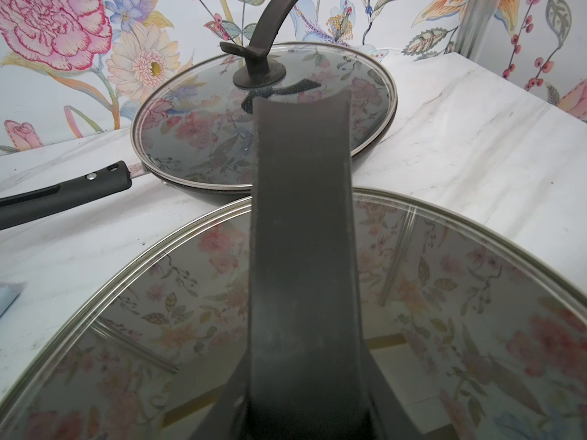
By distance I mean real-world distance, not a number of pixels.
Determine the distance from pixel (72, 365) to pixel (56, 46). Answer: 502 millimetres.
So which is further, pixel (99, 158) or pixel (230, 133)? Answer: Pixel (99, 158).
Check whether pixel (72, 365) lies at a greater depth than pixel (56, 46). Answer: No.
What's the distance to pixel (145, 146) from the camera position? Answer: 256 millimetres.
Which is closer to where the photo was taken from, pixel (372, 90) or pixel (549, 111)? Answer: Pixel (372, 90).
